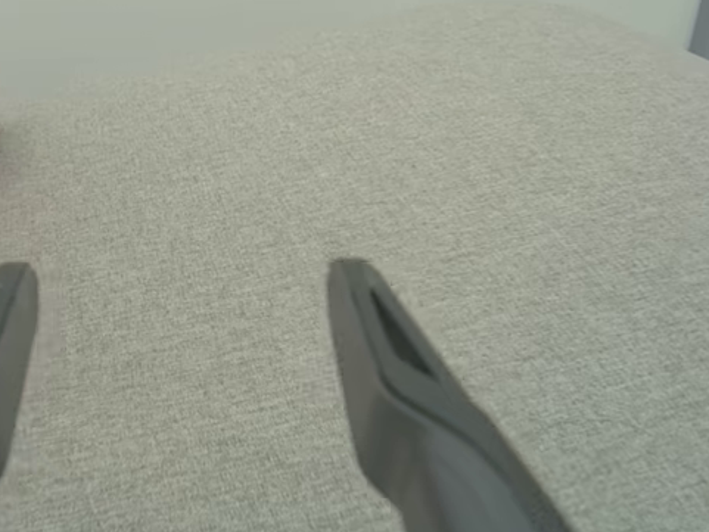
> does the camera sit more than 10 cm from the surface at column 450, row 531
no
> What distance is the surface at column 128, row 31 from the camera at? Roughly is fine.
71 cm
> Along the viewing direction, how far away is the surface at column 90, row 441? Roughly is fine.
21 cm
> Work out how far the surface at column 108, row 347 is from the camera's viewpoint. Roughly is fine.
24 cm
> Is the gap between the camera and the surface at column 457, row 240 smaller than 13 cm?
no
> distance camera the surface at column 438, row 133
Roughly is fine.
35 cm
